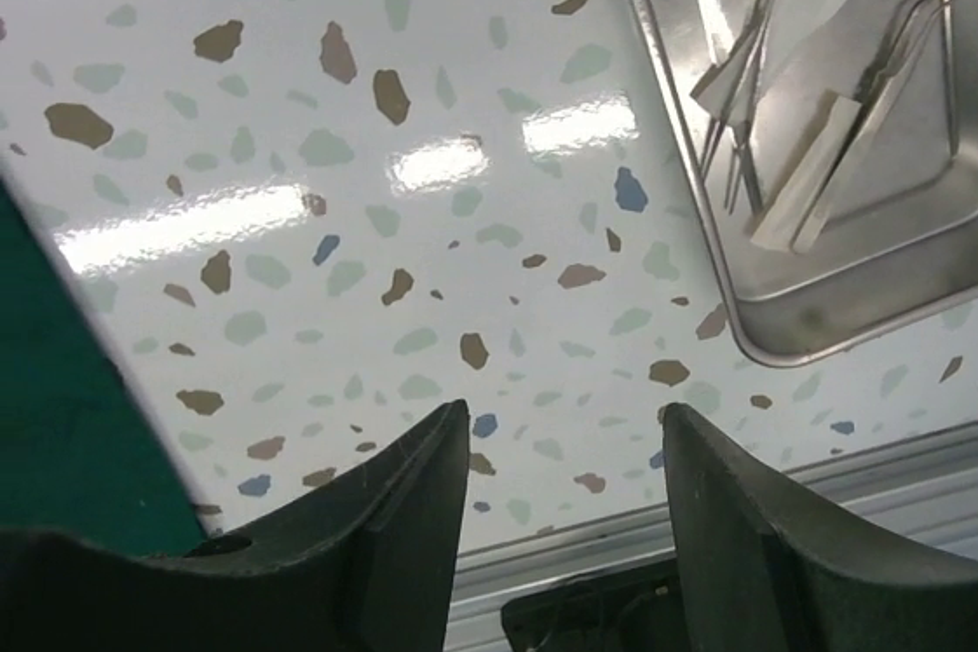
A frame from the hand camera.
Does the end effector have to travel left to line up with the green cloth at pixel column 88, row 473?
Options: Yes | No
Yes
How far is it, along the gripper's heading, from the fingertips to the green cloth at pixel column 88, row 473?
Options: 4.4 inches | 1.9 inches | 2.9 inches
2.9 inches
